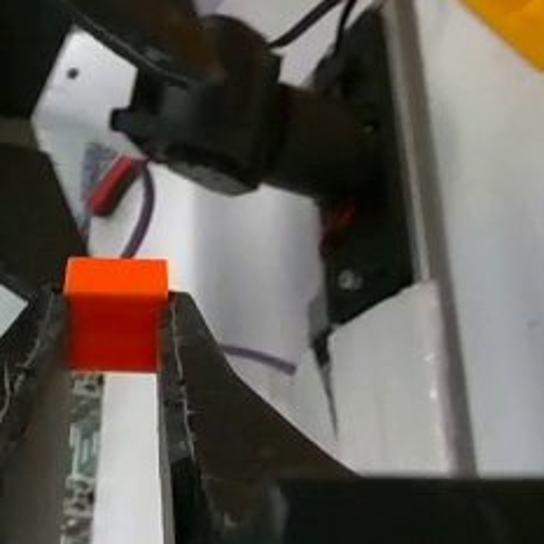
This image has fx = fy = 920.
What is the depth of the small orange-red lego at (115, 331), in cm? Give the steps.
Physical size ≈ 1.8 cm
Opposite edges: (115, 257), (115, 372)
Size in the image = 372 - 257 = 115 px
Depth = focal length · physical size / size in the image = 920 · 1.8 / 115 = 14.4 cm
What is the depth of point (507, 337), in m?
0.409
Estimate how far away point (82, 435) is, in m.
0.956
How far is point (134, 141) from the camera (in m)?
0.500
